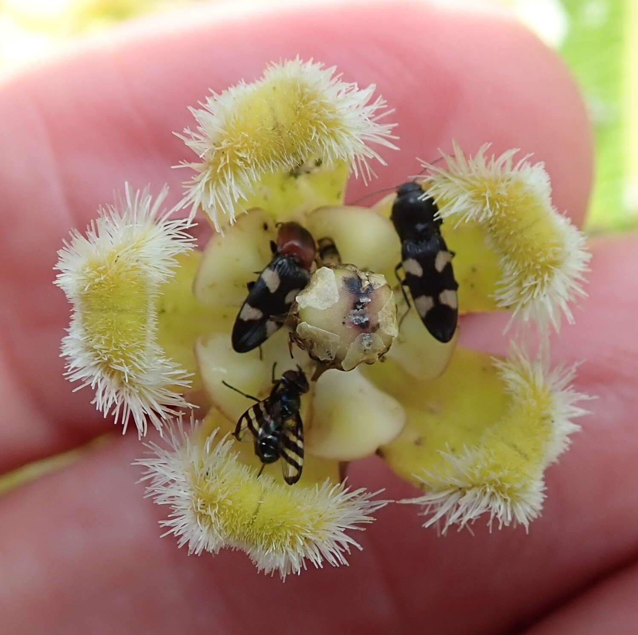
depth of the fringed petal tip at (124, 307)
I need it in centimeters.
Approximately 4.5 cm.
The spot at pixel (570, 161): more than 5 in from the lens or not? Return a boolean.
False
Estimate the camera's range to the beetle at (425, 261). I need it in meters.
Approximately 0.047 m.
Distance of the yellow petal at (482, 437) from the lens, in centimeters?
Approximately 4.8 cm.
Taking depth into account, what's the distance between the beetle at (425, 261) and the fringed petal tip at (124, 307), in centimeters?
Approximately 1.4 cm.
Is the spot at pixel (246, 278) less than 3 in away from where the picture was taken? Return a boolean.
True
